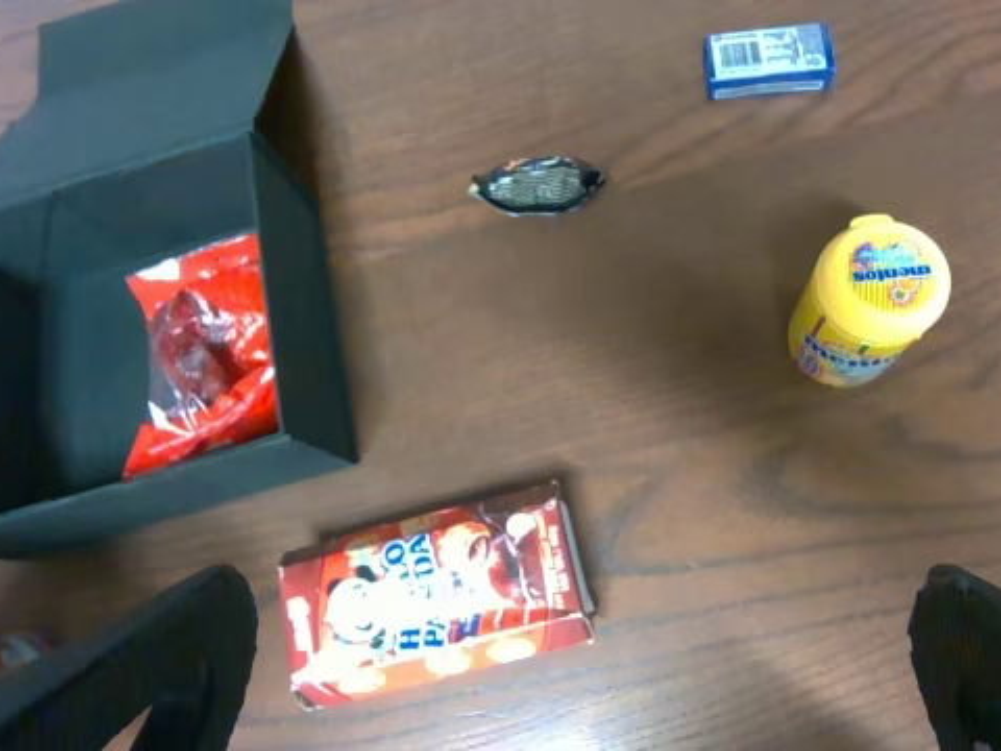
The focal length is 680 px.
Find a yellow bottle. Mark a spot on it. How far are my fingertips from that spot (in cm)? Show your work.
Where the fingertips would meet: at (578, 620), depth: about 9.5 cm
Yellow bottle: at (881, 284), depth: about 29.0 cm
Forward = object depth - fingertip depth = 29.0 - 9.5 = 19.5 cm
Right of the fingertips: about 13.0 cm
Down from the fingertips: about -7.2 cm
Straight-line distance = sqrt(forward^2 + right^2 + down^2) = sqrt(19.5^2 + 13.0^2 + (-7.2)^2) = 24.5 cm
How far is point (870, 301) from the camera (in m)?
0.289
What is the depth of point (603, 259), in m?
0.411
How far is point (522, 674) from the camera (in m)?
0.342
